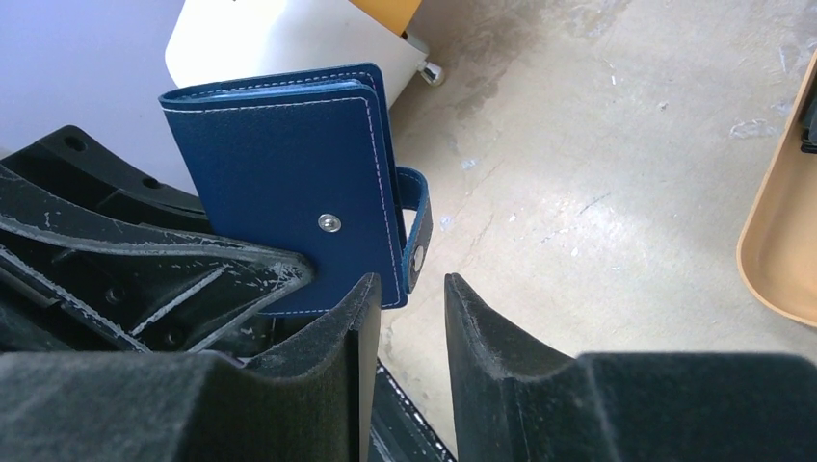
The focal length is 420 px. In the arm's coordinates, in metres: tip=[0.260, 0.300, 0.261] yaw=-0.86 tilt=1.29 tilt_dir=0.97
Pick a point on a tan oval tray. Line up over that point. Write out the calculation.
Tan oval tray: at (778, 236)
Where the gripper would land: (625, 324)
Gap right in the picture ≈ 0.104 m
Gap up in the picture ≈ 0.047 m
Picture right, in the arm's axes = (cos(yaw), sin(yaw)) = (cos(-0.86), sin(-0.86)) = (0.652, -0.758)
Picture up, in the arm's axes = (-sin(yaw), cos(yaw)) = (0.758, 0.652)
Move = gap right × picture right + gap up × picture up = 0.104 × (0.652, -0.758) + 0.047 × (0.758, 0.652) = (0.103, -0.048) m
Target = tip + move = (0.260, 0.300) + (0.103, -0.048) = (0.363, 0.252) m
Length of the move = √(0.103² + (-0.048)²) = 0.114 m
Lined up to begin with (within 0.02 m)? 0.114 ≥ 0.02, so no
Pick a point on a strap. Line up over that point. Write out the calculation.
Strap: at (412, 183)
Where the gripper would land: (625, 324)
Gap right in the picture ≈ -0.010 m
Gap up in the picture ≈ 0.044 m
Picture right, in the arm's axes = (cos(yaw), sin(yaw)) = (cos(-0.86), sin(-0.86)) = (0.652, -0.758)
Picture up, in the arm's axes = (-sin(yaw), cos(yaw)) = (0.758, 0.652)
Move = gap right × picture right + gap up × picture up = -0.010 × (0.652, -0.758) + 0.044 × (0.758, 0.652) = (0.027, 0.036) m
Target = tip + move = (0.260, 0.300) + (0.027, 0.036) = (0.287, 0.336) m
Length of the move = √(0.027² + 0.036²) = 0.045 m
Lined up to begin with (within 0.02 m)? 0.045 ≥ 0.02, so no
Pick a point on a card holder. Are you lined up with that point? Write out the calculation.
Card holder: at (304, 188)
Where the gripper would land: (625, 324)
Gap right in the picture ≈ -0.026 m
Gap up in the picture ≈ 0.033 m
Picture right, in the arm's axes = (cos(yaw), sin(yaw)) = (cos(-0.86), sin(-0.86)) = (0.652, -0.758)
Picture up, in the arm's axes = (-sin(yaw), cos(yaw)) = (0.758, 0.652)
Move = gap right × picture right + gap up × picture up = -0.026 × (0.652, -0.758) + 0.033 × (0.758, 0.652) = (0.008, 0.041) m
Target = tip + move = (0.260, 0.300) + (0.008, 0.041) = (0.268, 0.341) m
Length of the move = √(0.008² + 0.041²) = 0.042 m
Lined up (within 0.02 m)? 0.042 ≥ 0.02, so no
